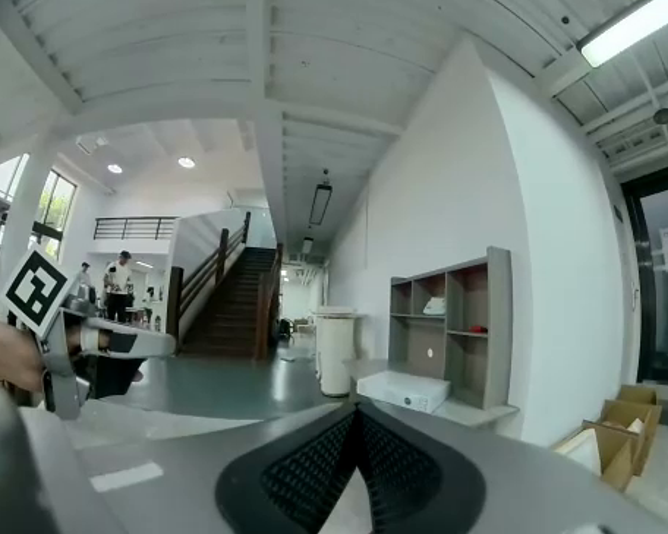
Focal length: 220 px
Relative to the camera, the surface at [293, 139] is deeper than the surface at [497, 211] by 5.1 ft.
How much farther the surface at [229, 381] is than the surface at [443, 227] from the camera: 3.0 ft.
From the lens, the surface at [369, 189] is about 8.9 ft away.
